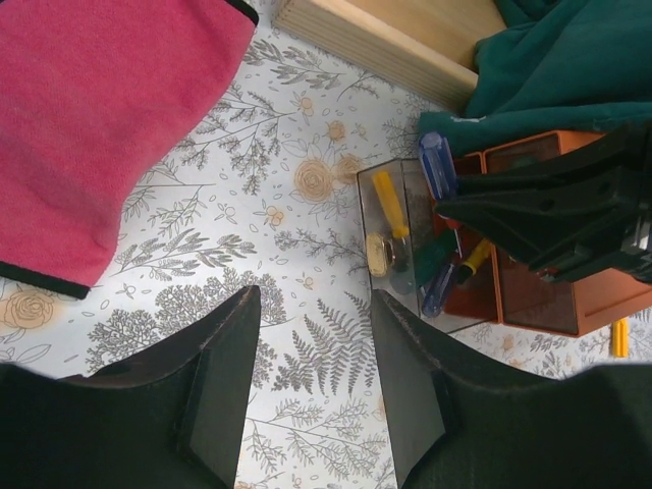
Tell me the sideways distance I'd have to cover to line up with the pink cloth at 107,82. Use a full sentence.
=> The off-center distance of the pink cloth at 107,82 from the gripper centerline is 0.150 m left.
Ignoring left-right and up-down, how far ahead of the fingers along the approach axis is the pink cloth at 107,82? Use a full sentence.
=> The forward distance from the fingertips along the approach axis to the pink cloth at 107,82 is 0.189 m.
